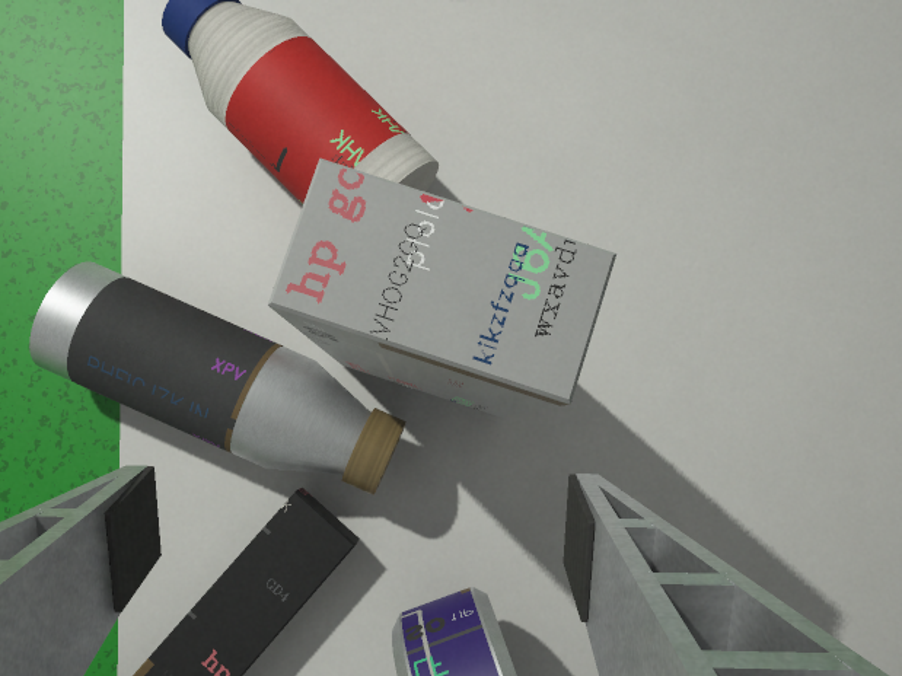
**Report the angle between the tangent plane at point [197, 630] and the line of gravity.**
90°

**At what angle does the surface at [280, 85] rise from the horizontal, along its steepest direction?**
4°

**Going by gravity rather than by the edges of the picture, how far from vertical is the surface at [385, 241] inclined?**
90°

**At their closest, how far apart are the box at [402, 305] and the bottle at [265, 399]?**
0.4 cm

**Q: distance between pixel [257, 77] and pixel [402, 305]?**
15.4 cm

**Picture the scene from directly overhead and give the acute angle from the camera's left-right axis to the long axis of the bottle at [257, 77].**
45°

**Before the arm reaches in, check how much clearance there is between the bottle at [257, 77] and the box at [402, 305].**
1.1 cm

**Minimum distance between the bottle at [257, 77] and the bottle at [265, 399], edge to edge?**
4.3 cm

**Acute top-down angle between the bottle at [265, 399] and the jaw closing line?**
23°

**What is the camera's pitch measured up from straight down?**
7°

